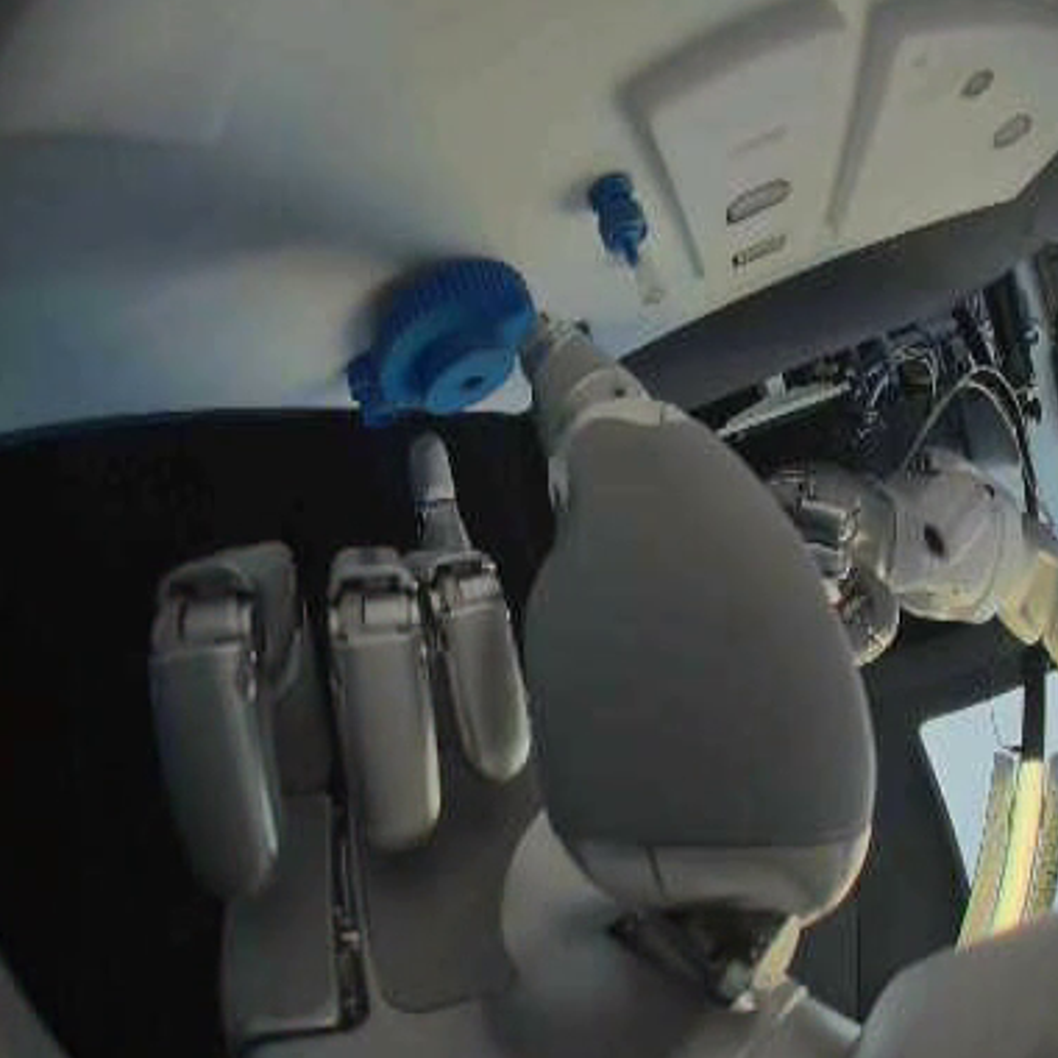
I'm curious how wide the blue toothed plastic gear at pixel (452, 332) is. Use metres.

about 0.041 metres

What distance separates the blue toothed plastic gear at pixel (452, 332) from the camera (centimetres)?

about 11.5 centimetres

